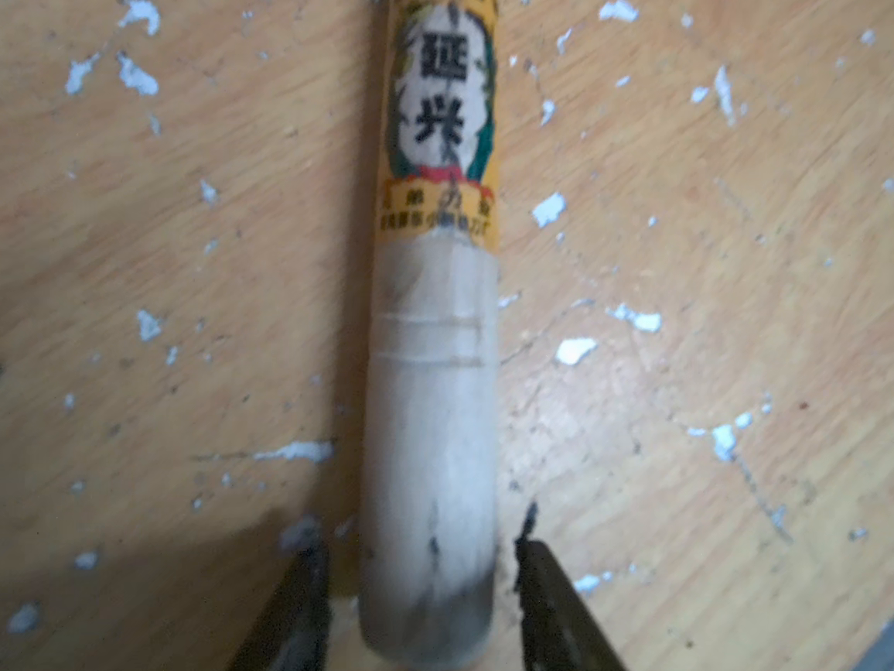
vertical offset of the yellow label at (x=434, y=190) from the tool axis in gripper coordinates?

up 5.9 cm

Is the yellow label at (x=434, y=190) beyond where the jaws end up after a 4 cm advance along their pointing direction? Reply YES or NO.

NO

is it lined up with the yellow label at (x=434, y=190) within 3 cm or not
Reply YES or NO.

NO

